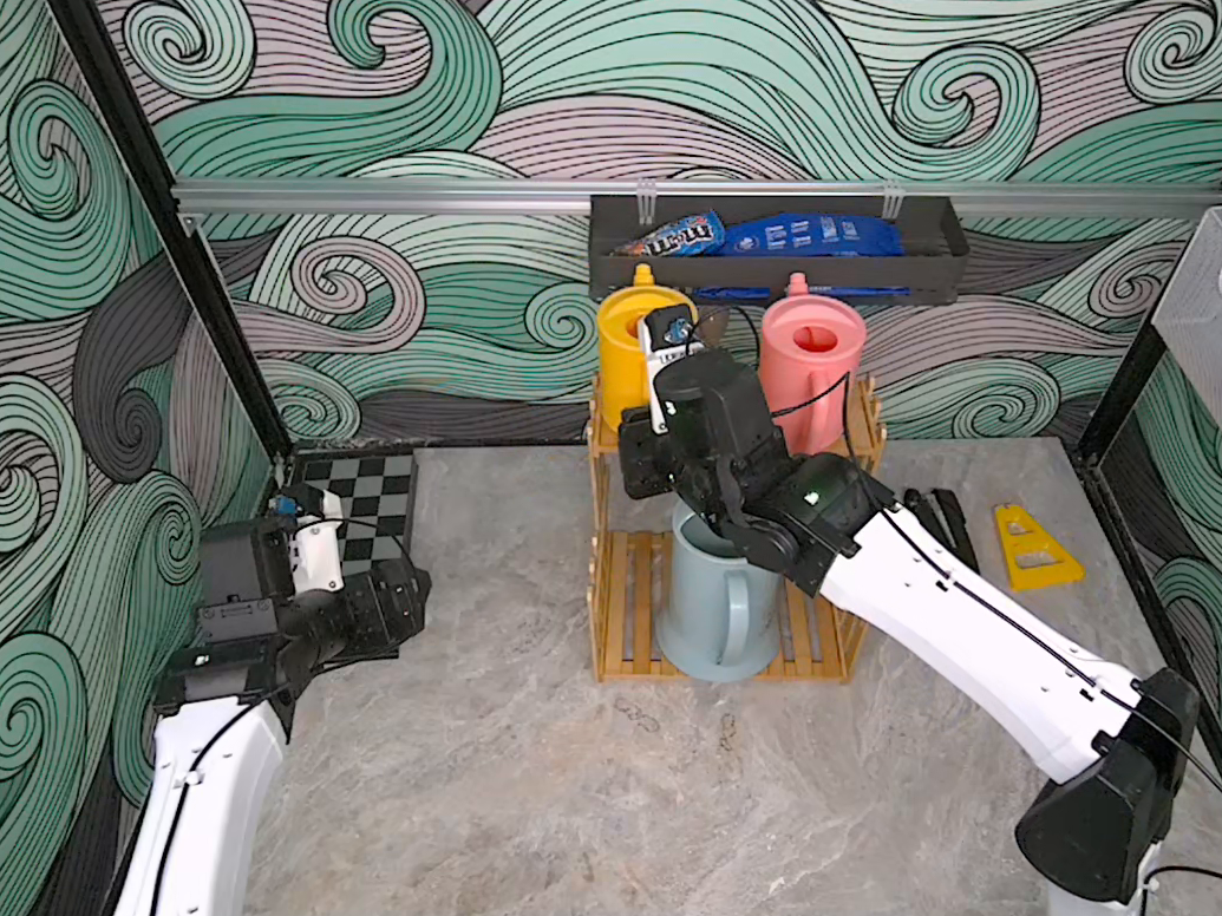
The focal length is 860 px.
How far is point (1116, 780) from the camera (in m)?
0.445
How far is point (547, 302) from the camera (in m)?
1.110
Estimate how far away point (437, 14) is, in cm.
84.6
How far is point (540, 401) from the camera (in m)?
1.223
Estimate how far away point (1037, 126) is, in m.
0.928
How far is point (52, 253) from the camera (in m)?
0.812
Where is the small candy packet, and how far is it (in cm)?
(694, 235), 93.4 cm
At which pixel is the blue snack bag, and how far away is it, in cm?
(778, 235), 94.2 cm
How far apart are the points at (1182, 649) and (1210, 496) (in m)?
0.194
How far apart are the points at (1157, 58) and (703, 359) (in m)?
0.668
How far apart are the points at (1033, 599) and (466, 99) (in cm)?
88.4
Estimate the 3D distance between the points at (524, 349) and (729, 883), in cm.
71.1
